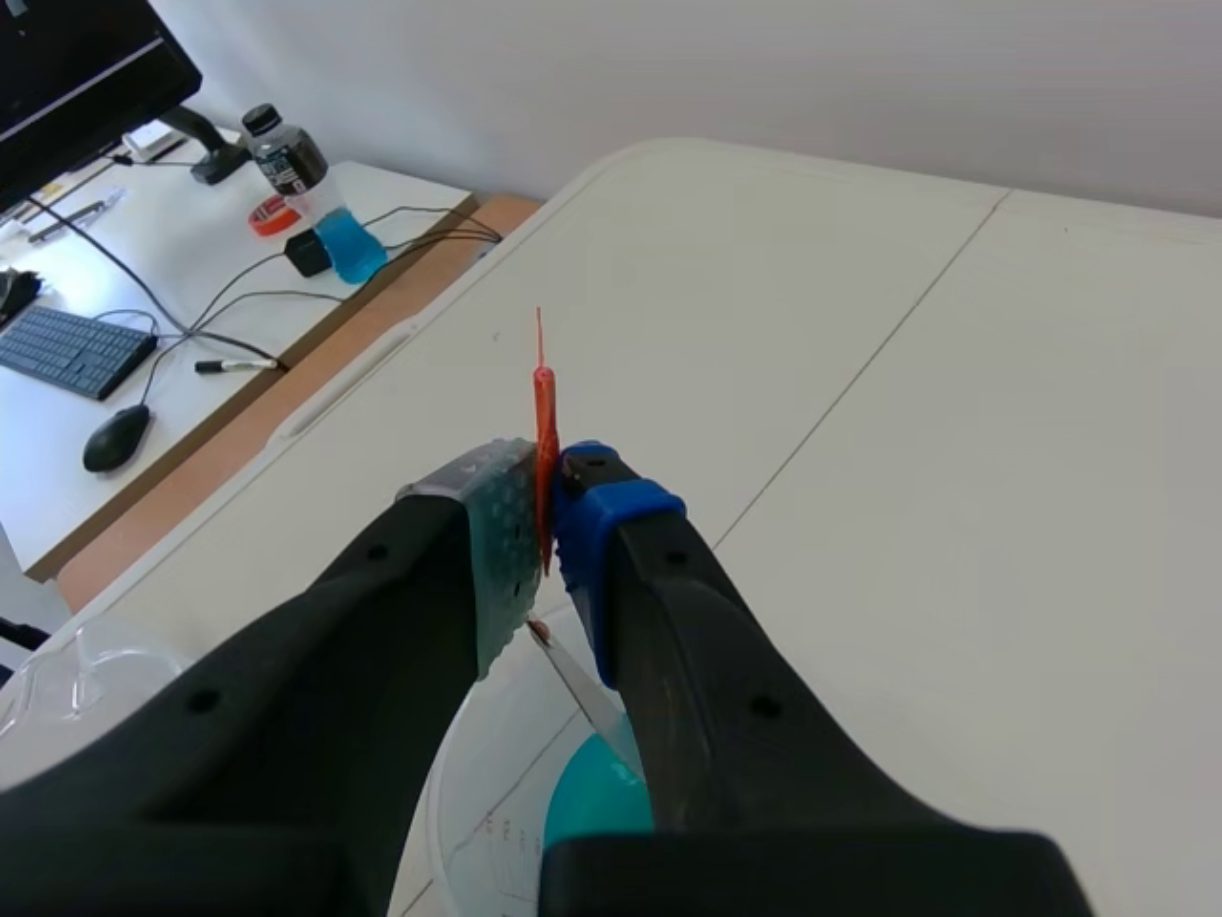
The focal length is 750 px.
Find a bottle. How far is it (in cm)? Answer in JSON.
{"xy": [291, 161], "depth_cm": 83.7}
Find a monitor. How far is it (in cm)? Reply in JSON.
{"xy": [90, 67], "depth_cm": 107.2}
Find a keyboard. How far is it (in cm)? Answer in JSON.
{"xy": [69, 352], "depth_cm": 108.2}
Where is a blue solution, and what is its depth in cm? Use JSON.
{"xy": [350, 243], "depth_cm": 93.8}
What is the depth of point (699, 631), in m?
0.07
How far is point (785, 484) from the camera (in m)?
0.31
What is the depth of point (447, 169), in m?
1.06
